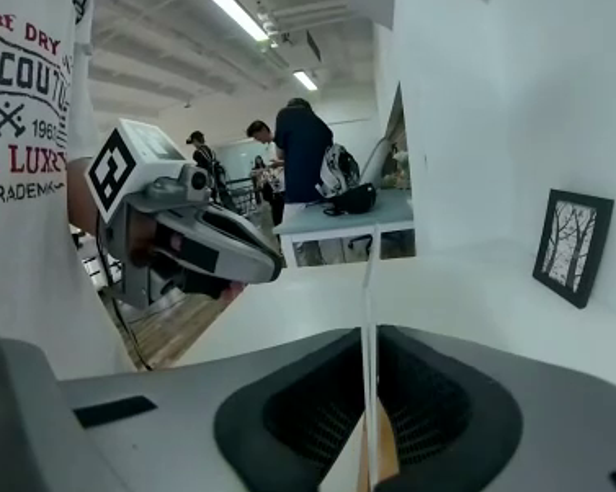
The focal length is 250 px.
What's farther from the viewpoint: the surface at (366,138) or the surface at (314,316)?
the surface at (366,138)

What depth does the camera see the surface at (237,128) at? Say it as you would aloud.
four hundred sixty-one centimetres

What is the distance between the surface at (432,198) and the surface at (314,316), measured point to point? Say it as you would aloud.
thirty-three centimetres

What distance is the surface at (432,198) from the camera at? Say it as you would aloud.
forty-seven centimetres

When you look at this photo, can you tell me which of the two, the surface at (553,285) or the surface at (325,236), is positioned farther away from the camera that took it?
the surface at (325,236)

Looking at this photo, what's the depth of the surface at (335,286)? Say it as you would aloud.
forty-eight centimetres

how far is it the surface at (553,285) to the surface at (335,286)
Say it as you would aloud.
thirty-eight centimetres

